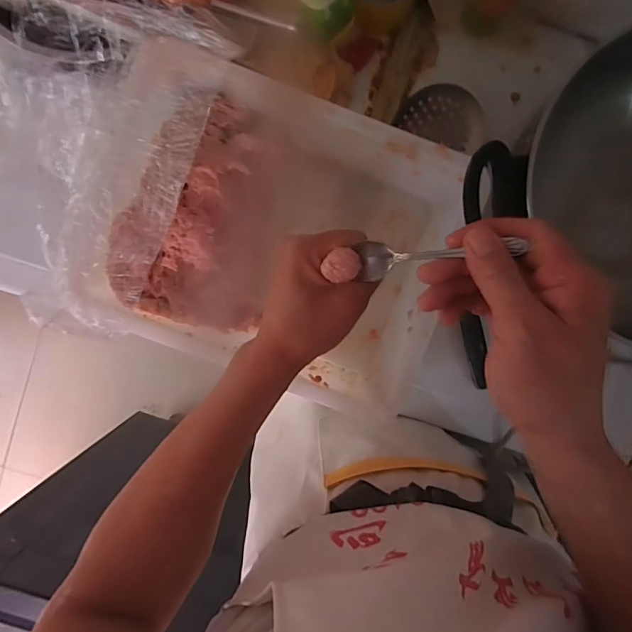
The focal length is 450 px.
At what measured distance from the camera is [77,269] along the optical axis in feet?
1.47

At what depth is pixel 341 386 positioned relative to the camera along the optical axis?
1.631ft

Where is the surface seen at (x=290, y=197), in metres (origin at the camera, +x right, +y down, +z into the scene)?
(-0.031, -0.142, 0.538)

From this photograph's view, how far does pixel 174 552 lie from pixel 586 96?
1.699ft

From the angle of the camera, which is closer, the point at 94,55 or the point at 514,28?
the point at 94,55

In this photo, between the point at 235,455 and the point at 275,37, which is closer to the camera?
the point at 235,455

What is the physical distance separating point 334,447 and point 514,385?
0.31 meters

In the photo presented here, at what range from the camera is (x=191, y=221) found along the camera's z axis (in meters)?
0.47

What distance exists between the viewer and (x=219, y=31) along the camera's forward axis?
0.40 m

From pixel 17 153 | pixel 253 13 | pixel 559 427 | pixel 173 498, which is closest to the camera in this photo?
pixel 559 427

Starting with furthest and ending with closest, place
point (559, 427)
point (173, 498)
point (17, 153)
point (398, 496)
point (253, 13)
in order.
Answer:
point (17, 153) > point (253, 13) > point (398, 496) > point (173, 498) > point (559, 427)

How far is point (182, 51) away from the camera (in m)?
0.43

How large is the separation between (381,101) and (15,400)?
152.7 centimetres

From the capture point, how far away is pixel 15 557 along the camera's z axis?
0.68m

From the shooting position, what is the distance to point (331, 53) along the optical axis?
0.51m

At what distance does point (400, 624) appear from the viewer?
0.754ft

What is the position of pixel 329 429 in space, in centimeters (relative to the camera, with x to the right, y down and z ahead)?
(1.7, 14.4, 57.0)

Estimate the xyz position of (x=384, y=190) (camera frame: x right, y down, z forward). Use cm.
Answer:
(8.4, -15.4, 55.3)

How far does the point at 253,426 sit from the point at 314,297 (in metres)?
0.12

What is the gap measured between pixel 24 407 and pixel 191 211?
137.4 cm

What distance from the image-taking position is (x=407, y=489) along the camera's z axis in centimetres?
42.2

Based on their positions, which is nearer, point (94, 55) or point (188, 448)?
point (188, 448)
